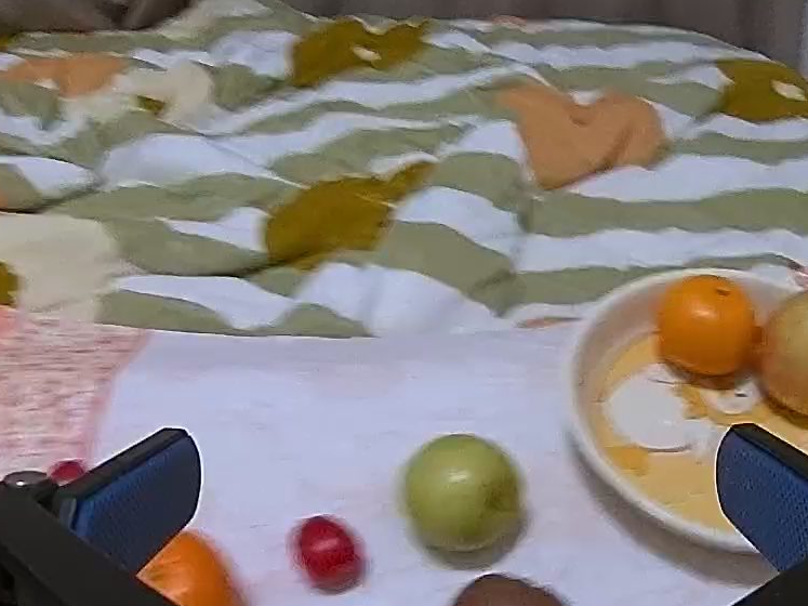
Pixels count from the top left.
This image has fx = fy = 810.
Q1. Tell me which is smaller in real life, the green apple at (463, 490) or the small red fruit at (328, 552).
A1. the small red fruit

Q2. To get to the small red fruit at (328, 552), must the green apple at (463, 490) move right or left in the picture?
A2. left

